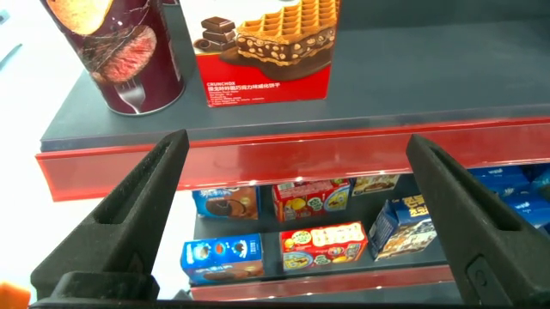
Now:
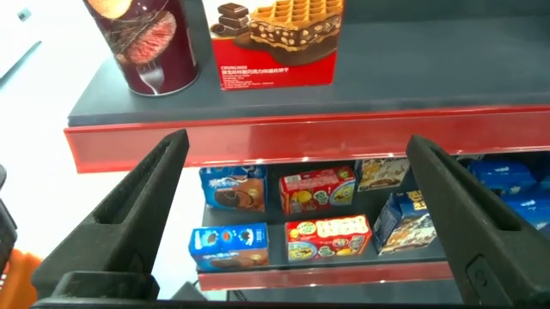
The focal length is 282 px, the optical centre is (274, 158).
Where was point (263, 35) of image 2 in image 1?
[251, 50]
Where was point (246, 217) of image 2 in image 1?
[239, 227]
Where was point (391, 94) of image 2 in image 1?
[389, 109]
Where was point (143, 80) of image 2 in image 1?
[122, 99]
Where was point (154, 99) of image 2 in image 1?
[135, 118]
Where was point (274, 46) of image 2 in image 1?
[264, 61]
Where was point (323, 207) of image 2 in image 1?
[317, 213]
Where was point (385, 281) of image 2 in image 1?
[382, 287]
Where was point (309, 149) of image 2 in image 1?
[303, 169]
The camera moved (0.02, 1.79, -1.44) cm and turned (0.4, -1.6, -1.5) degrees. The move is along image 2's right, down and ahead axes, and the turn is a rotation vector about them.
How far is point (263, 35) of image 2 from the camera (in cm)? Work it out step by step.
Same point in image 1: (251, 50)
Lens distortion: small
Without the rotation = (251, 50) rotated by (-0.4, 1.6, 1.5) degrees = (262, 52)
Shift in y = 52 − 35 = 17 px
Pixels from centre = 52 − 158 = -106 px
Depth = (focal length × move down − pixels from centre × move ahead) / shift = (282 × 1.79 − (-106) × (-1.44)) / 17 = (504.78 − 152.64) / 17 = 352.14 / 17 = 20.7 cm
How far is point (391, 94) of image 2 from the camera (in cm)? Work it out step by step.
Same point in image 1: (389, 109)
Lens distortion: small
Without the rotation = (389, 109) rotated by (-0.4, 1.6, 1.5) degrees = (399, 114)
Shift in y = 114 − 94 = 20 px
Pixels from centre = 114 − 158 = -44 px
Depth = (focal length × move down − pixels from centre × move ahead) / shift = (282 × 1.79 − (-44) × (-1.44)) / 20 = (504.78 − 63.36) / 20 = 441.42 / 20 = 22.1 cm
